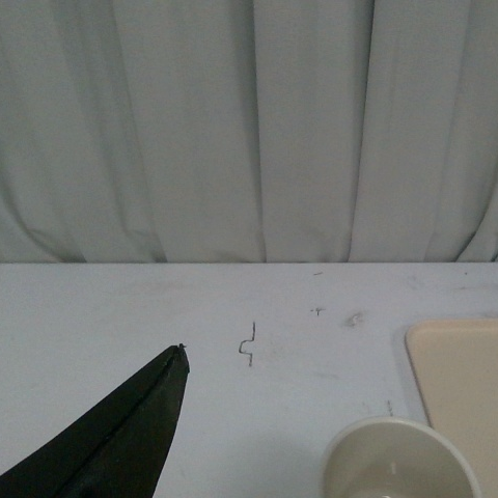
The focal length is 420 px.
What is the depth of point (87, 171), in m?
0.490
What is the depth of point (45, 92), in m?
0.434
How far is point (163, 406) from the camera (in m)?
0.086
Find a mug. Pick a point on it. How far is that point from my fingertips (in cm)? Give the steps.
Where the fingertips would meet: pixel (345, 342), depth ≈ 10.2 cm
Mug: pixel (397, 462), depth ≈ 30.3 cm
Forward = object depth - fingertip depth = 30.3 - 10.2 = 20.1 cm
Right of the fingertips ≈ 5.7 cm
Down from the fingertips ≈ 13.1 cm
Distance = sqrt(forward^2 + right^2 + down^2) = sqrt(20.1^2 + 5.7^2 + 13.1^2) = 24.7 cm
